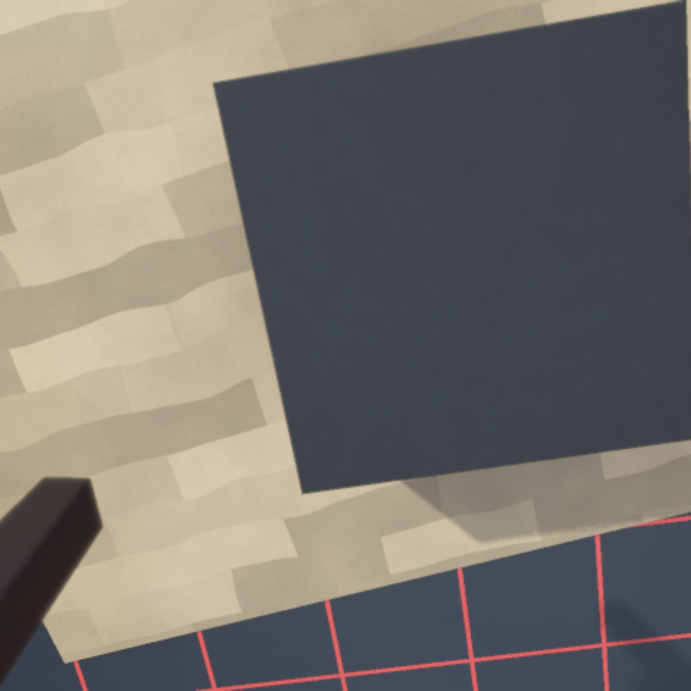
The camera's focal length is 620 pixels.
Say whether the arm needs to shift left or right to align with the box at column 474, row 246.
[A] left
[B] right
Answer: B
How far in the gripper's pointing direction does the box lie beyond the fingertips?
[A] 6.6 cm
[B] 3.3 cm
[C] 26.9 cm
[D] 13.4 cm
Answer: A
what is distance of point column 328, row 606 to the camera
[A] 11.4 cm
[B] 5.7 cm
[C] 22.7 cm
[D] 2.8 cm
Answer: C
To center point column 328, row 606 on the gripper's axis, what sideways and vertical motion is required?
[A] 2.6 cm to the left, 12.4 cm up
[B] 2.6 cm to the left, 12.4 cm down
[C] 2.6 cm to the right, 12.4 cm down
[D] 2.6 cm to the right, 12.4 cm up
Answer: B
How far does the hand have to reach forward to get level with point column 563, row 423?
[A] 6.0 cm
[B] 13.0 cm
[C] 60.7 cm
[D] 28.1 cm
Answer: A
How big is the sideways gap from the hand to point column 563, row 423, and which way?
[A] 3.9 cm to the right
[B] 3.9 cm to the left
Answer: A
